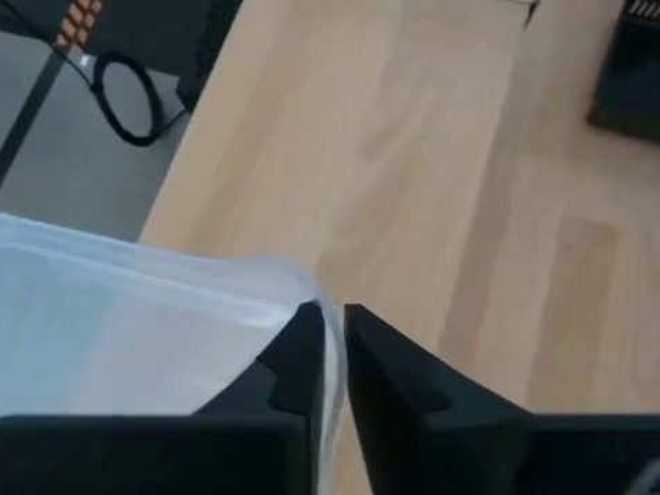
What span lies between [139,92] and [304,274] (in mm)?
1419

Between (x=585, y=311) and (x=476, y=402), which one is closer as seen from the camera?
(x=476, y=402)

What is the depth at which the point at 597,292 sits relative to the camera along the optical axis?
40.5 centimetres

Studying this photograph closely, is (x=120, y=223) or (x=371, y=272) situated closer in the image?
(x=371, y=272)

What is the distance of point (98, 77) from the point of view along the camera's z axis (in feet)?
3.833

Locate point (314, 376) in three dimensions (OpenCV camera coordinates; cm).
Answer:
(-0.3, 2.0, 7.1)

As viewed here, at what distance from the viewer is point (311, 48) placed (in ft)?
1.052

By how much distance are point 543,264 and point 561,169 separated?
9.6 centimetres

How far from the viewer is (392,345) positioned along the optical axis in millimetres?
83

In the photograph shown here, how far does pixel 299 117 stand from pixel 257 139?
0.105ft

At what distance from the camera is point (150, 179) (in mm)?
1373

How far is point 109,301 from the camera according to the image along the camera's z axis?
0.238m

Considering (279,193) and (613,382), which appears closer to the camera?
(279,193)

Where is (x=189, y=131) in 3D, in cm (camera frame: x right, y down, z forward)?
(-9.9, -8.2, 30.6)

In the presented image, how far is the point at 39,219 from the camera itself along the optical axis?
1.357 m

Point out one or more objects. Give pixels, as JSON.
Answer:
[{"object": "clear basket", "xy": [55, 343]}]

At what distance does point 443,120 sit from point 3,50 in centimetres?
192.0

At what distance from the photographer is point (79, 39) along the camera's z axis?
150.3 centimetres
